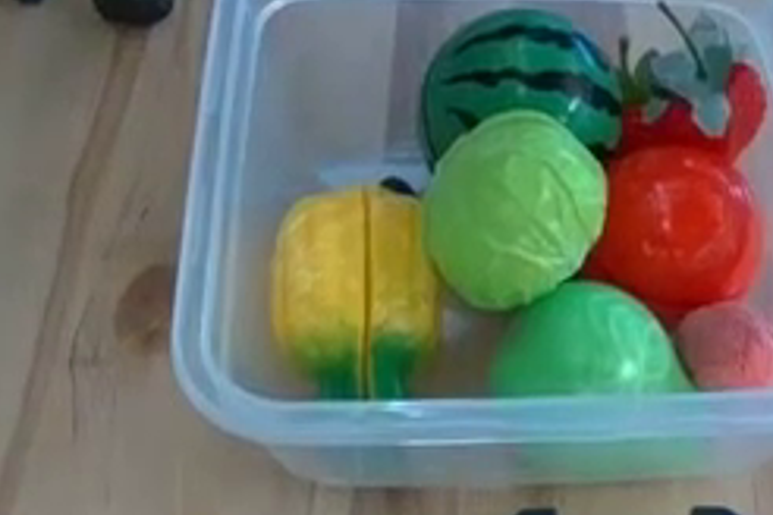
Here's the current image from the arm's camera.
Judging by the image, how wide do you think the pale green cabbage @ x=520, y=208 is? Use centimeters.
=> ~4.9cm.
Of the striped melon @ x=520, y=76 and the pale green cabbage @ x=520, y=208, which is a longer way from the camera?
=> The striped melon.
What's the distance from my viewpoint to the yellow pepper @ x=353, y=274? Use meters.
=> ~0.268m.
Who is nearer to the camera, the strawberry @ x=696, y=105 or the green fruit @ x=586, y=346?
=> The green fruit.
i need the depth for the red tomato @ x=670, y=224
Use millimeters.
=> ~286mm.
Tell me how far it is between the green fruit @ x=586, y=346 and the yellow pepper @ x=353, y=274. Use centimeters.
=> ~6.5cm.
